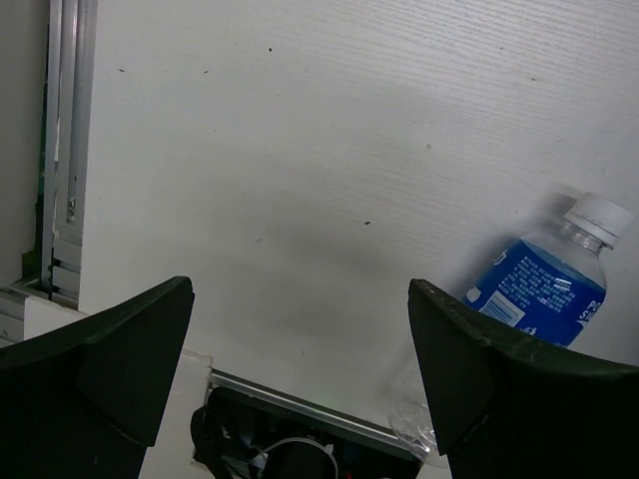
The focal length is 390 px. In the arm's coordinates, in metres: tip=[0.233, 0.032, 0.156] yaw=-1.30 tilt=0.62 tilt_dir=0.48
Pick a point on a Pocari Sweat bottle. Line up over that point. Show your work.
Pocari Sweat bottle: at (542, 288)
Where the gripper would land: (336, 210)
Offset right in the image: about 0.127 m
Offset up in the image: about -0.030 m
Image right, in the arm's axes = (cos(yaw), sin(yaw)) = (cos(-1.30), sin(-1.30)) = (0.267, -0.964)
Image up, in the arm's axes = (-sin(yaw), cos(yaw)) = (0.964, 0.267)
Move = offset right * image right + offset up * image up = 0.127 * (0.267, -0.964) + (-0.030) * (0.964, 0.267) = (0.005, -0.130) m
Target = tip + move = (0.233, 0.032) + (0.005, -0.130) = (0.238, -0.098) m
Distance to move = sqrt(0.005^2 + (-0.130)^2) = 0.130 m
Already lined up (within 0.02 m)? 0.130 >= 0.02, so no
